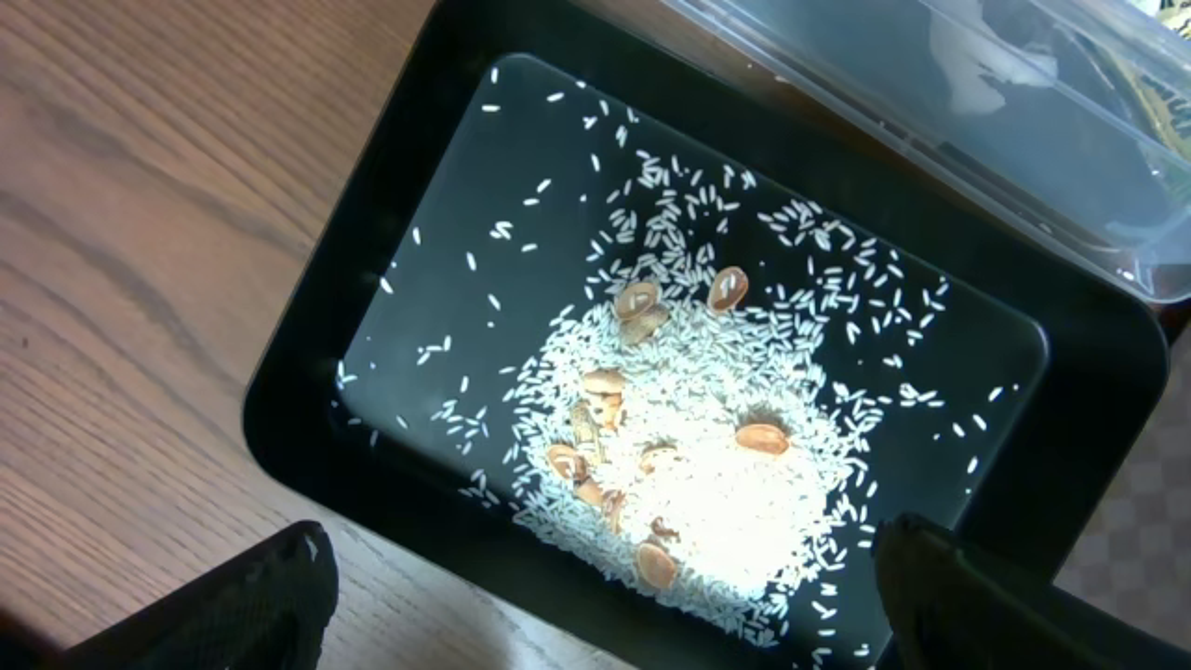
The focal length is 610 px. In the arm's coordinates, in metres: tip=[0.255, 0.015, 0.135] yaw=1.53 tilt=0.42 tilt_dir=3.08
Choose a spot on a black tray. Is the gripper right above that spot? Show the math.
Black tray: at (1024, 520)
Where the gripper would land: (594, 410)
Gap right in the picture ≈ 0.157 m
Gap up in the picture ≈ -0.037 m
Picture right, in the arm's axes = (cos(yaw), sin(yaw)) = (cos(1.53), sin(1.53)) = (0.041, 0.999)
Picture up, in the arm's axes = (-sin(yaw), cos(yaw)) = (-0.999, 0.041)
Move = gap right × picture right + gap up × picture up = 0.157 × (0.041, 0.999) + (-0.037) × (-0.999, 0.041) = (0.043, 0.155) m
Goal = tip + move = (0.255, 0.015) + (0.043, 0.155) = (0.298, 0.170) m
Distance to move = √(0.043² + 0.155²) = 0.161 m
Lined up (within 0.02 m)? 0.161 ≥ 0.02, so no
